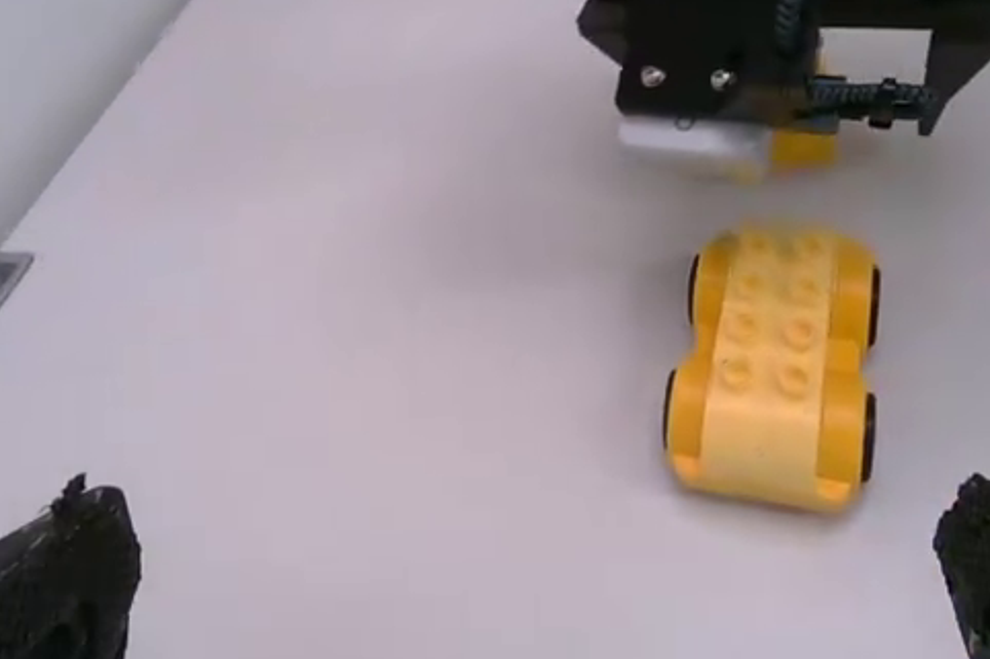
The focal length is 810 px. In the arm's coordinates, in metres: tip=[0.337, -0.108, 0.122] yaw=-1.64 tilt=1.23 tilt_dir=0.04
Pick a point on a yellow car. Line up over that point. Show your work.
Yellow car: pixel (769, 403)
Spot straight below the gripper: below the image
Error right in the image: about 0.035 m
Error up in the image: about 0.082 m
Image right, in the arm's axes = (cos(yaw), sin(yaw)) = (cos(-1.64), sin(-1.64)) = (-0.069, -0.998)
Image up, in the arm's axes = (-sin(yaw), cos(yaw)) = (0.998, -0.069)
Move = error right * image right + error up * image up = 0.035 * (-0.069, -0.998) + 0.082 * (0.998, -0.069) = (0.079, -0.041) m
Goal = tip + move = (0.337, -0.108) + (0.079, -0.041) = (0.416, -0.149) m
Distance to move = sqrt(0.079^2 + (-0.041)^2) = 0.089 m
Lined up before moving (within 0.02 m)? 0.089 >= 0.02, so no
